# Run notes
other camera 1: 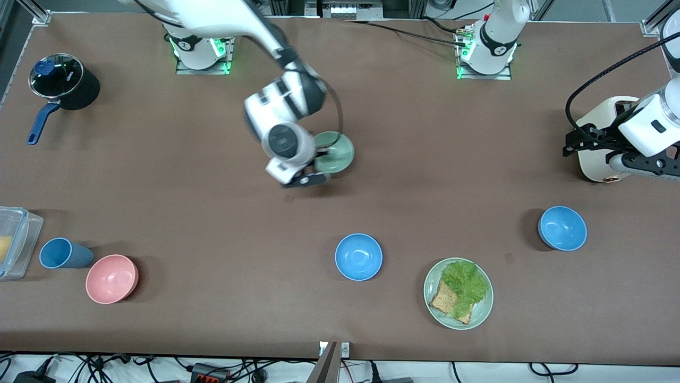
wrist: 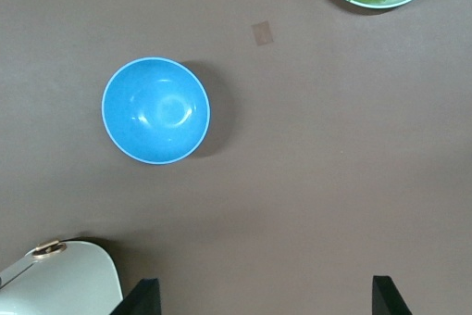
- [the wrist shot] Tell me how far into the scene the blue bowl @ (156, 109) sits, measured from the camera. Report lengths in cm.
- Looking through the camera, the blue bowl @ (156, 109) is about 49.3 centimeters away.
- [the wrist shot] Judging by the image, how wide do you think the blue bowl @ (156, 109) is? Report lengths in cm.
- The physical width of the blue bowl @ (156, 109) comes out to 13.7 centimeters.
